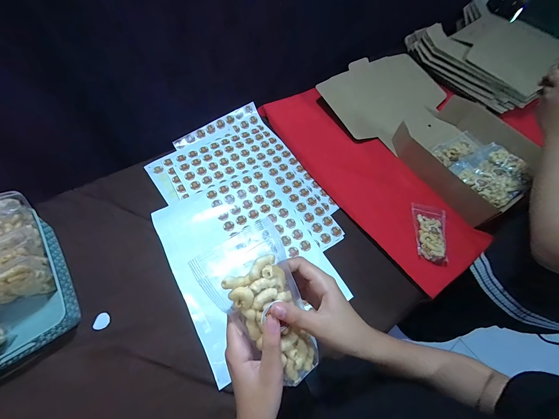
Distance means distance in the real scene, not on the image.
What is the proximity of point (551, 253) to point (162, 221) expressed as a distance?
84.9 cm

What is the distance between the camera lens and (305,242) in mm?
688

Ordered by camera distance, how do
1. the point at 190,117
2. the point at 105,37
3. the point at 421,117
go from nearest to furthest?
the point at 105,37 < the point at 190,117 < the point at 421,117

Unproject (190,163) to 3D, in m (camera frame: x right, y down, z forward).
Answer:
(-0.286, -0.146, 0.792)

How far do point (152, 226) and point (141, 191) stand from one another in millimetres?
131

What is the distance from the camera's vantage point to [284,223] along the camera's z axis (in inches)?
28.06

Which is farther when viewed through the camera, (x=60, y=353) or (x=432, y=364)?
(x=60, y=353)

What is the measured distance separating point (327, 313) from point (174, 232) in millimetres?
539

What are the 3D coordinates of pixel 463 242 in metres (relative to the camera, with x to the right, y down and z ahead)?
(0.521, 0.094, 0.698)

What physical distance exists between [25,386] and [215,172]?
0.64 meters

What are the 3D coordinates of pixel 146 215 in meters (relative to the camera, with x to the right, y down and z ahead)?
(-0.375, 0.018, 0.693)

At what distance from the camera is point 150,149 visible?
78.0cm

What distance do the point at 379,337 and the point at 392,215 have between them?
0.51 m

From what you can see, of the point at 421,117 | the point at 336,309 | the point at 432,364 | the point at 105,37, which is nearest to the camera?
the point at 336,309

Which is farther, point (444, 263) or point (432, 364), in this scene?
point (444, 263)

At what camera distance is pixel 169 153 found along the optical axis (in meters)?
0.81

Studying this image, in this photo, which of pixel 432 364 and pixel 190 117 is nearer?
pixel 432 364

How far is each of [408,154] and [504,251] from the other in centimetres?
35.7

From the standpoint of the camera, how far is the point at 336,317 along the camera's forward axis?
0.26 m

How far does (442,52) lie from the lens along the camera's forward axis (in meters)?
0.99

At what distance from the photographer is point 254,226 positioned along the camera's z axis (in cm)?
70.3

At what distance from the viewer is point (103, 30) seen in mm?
538

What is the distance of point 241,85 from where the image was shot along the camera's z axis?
0.85 m
